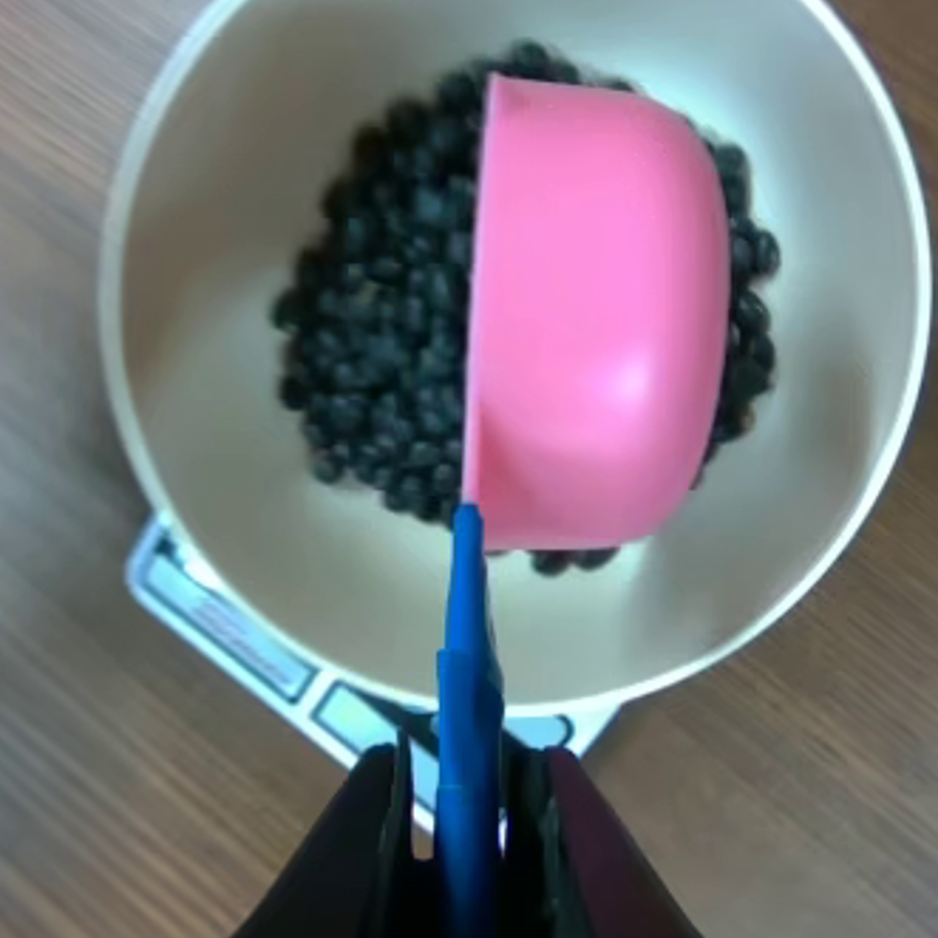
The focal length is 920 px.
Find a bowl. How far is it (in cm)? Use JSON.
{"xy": [335, 29], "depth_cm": 20.9}
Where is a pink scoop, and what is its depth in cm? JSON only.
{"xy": [602, 245], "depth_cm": 14.8}
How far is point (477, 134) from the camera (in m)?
0.231
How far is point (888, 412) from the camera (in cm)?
17.5
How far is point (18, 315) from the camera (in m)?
0.322
